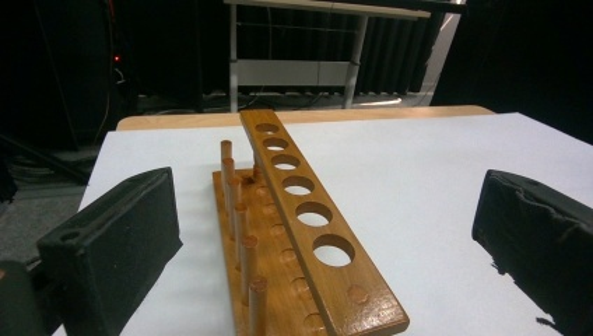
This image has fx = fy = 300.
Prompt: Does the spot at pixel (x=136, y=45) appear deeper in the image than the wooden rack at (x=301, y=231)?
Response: Yes

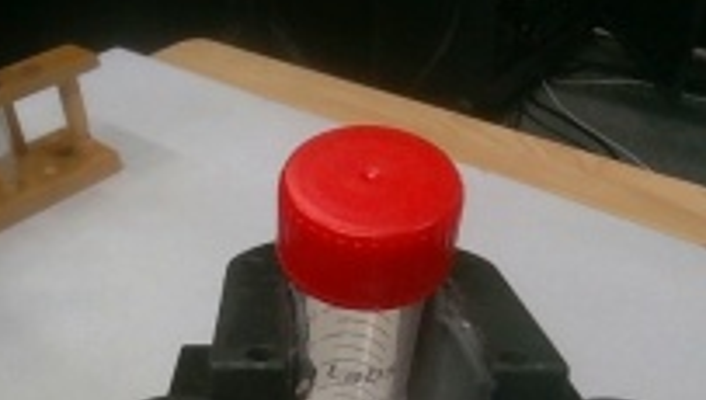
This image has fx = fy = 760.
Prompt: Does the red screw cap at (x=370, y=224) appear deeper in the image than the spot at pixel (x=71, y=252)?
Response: No

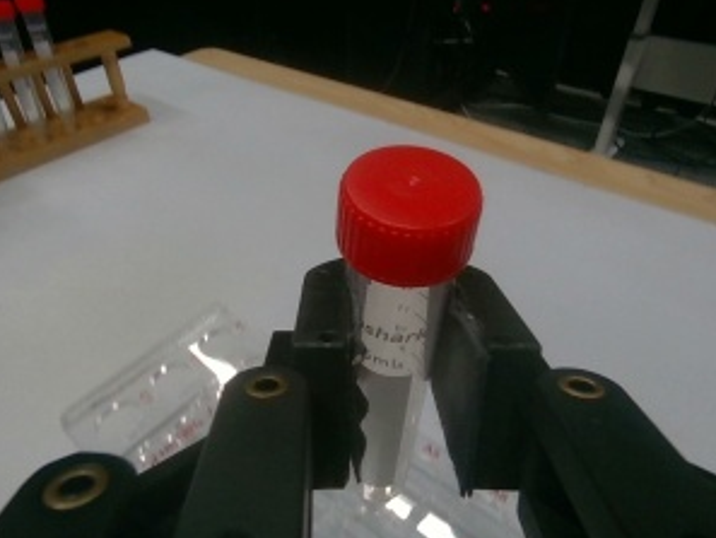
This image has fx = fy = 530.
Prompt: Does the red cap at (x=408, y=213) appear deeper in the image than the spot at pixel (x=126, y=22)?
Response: No

